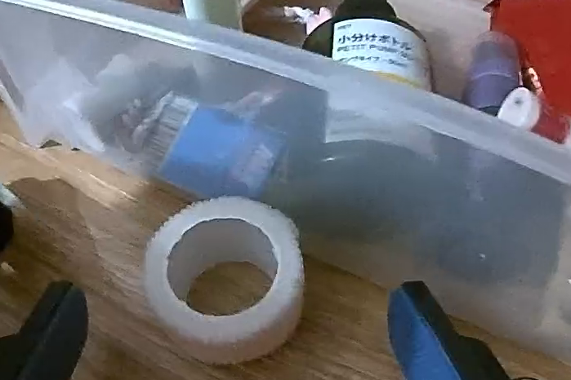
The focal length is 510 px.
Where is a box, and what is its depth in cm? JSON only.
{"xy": [399, 183], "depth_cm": 9.2}
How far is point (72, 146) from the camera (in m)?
0.174
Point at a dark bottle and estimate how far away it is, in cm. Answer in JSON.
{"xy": [363, 35], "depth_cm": 12.9}
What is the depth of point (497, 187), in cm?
7.7
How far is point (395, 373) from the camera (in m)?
0.119
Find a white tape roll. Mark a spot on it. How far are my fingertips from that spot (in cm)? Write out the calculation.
Where the fingertips would meet: at (238, 303), depth ≈ 12.9 cm
White tape roll: at (209, 234), depth ≈ 12.9 cm
Forward = object depth − fingertip depth = 12.9 − 12.9 = 0.0 cm
Right of the fingertips ≈ -0.8 cm
Down from the fingertips ≈ -1.9 cm
Straight-line distance = √(forward² + right² + down²) = √(0.0² + (-0.8)² + (-1.9)²) = 2.1 cm
